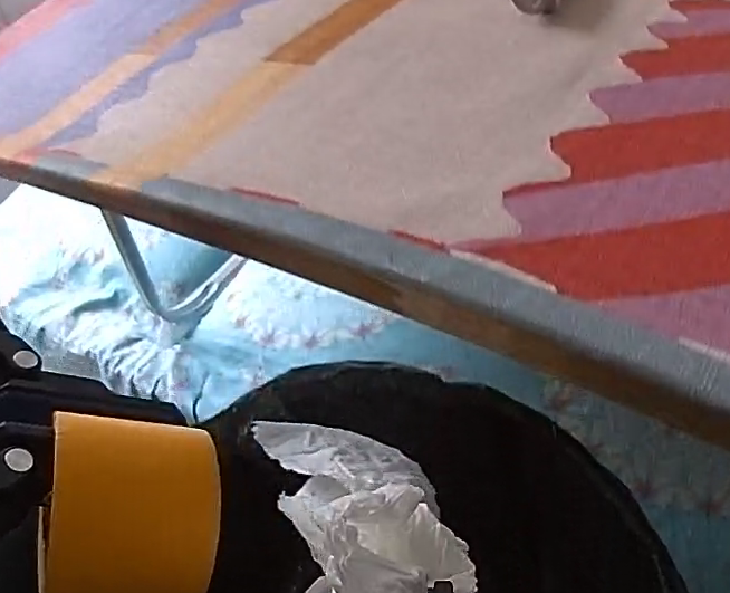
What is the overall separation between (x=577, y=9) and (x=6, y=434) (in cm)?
23.2

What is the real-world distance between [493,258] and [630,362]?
0.039 meters

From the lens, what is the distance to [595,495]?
0.707ft

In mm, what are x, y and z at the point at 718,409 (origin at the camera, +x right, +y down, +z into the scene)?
(63, 18, 109)

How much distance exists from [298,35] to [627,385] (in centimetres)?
19.9

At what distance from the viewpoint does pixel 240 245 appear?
18.0cm

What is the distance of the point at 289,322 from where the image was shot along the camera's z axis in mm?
527

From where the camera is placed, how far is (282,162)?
7.54 inches

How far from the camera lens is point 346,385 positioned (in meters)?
0.264

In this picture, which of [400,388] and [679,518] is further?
[679,518]

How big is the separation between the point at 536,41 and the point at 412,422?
146 mm

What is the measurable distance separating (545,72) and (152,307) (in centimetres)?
43.1

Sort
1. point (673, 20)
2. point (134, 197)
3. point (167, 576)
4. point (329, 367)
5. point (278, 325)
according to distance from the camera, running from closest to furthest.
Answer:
point (167, 576) < point (134, 197) < point (673, 20) < point (329, 367) < point (278, 325)

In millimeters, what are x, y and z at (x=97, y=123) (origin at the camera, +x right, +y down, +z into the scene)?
(-103, -71, 248)

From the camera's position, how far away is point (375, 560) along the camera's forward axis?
0.110 metres

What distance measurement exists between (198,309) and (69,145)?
348 millimetres

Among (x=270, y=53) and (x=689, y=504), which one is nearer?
(x=270, y=53)

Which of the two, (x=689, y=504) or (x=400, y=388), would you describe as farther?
(x=689, y=504)

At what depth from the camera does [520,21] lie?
0.763 ft

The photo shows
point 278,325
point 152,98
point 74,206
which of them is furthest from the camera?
point 74,206

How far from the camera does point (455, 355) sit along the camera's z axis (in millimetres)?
455

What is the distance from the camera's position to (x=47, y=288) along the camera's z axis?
0.661m

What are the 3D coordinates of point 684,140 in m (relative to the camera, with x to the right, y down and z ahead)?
(0.083, -0.045, 0.168)
